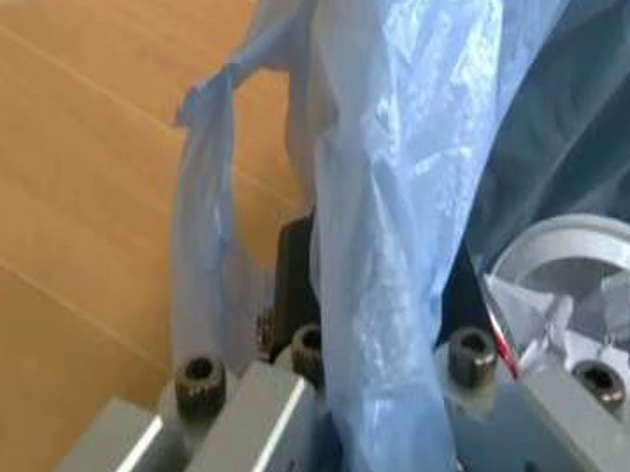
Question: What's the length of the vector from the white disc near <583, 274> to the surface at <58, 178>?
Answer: 40.7 cm

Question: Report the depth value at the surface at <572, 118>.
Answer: 21.8 cm

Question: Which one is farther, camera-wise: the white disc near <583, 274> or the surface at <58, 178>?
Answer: The surface at <58, 178>

